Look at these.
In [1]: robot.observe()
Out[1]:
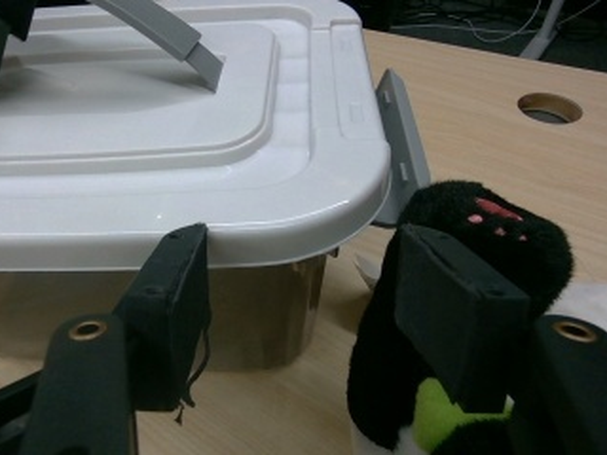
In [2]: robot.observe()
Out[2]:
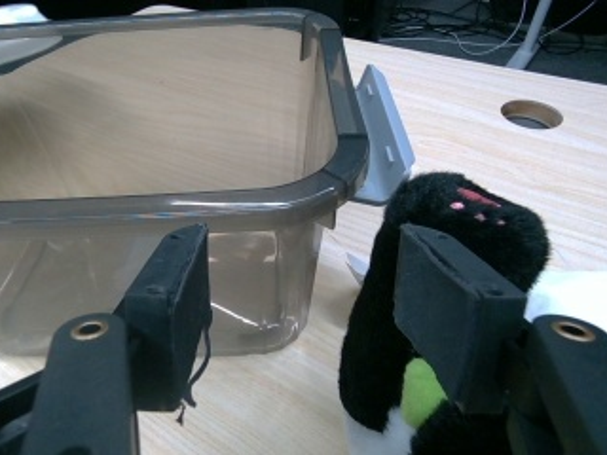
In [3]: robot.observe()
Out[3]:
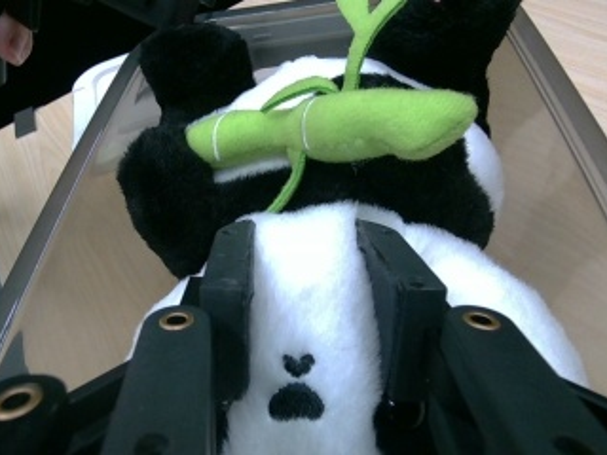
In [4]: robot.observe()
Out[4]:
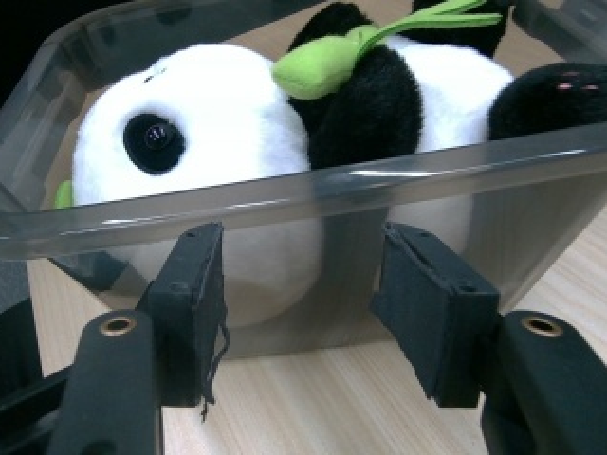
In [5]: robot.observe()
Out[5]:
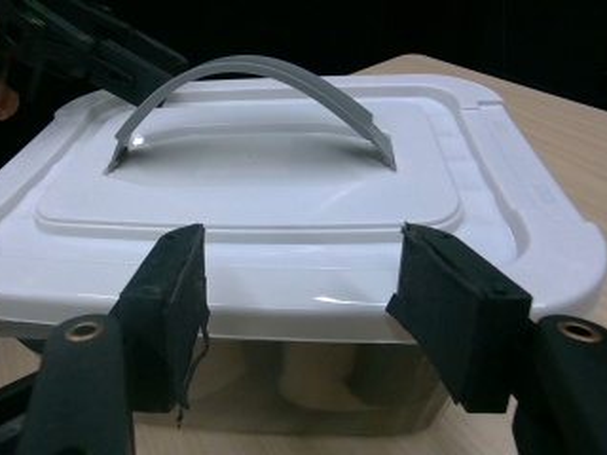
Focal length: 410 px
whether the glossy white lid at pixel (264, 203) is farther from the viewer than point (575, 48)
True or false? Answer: False
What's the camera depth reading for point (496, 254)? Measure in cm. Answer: 15.3
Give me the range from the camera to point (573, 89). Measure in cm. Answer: 155.2
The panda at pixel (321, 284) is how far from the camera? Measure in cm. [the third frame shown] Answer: 8.6
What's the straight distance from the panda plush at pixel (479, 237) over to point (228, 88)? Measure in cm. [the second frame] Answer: 21.0
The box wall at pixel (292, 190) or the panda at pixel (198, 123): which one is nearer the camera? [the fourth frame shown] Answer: box wall
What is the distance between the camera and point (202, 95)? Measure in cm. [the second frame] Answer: 26.2
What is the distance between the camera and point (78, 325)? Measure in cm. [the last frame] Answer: 6.4
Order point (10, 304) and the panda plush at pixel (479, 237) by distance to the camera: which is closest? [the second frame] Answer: panda plush at pixel (479, 237)
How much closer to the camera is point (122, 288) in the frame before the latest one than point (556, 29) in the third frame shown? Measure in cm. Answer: 22.7
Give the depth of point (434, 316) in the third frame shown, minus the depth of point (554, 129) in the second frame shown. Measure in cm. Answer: -30.0
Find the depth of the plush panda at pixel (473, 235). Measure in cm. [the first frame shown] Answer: 9.3
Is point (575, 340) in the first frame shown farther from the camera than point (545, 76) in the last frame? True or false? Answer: False
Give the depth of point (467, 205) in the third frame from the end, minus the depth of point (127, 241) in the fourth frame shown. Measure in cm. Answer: 2.8
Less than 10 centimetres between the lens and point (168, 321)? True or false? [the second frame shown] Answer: True
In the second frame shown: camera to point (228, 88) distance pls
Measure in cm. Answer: 26.4
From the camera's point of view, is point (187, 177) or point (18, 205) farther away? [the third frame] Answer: point (18, 205)
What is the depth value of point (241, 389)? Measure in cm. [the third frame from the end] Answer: 7.5
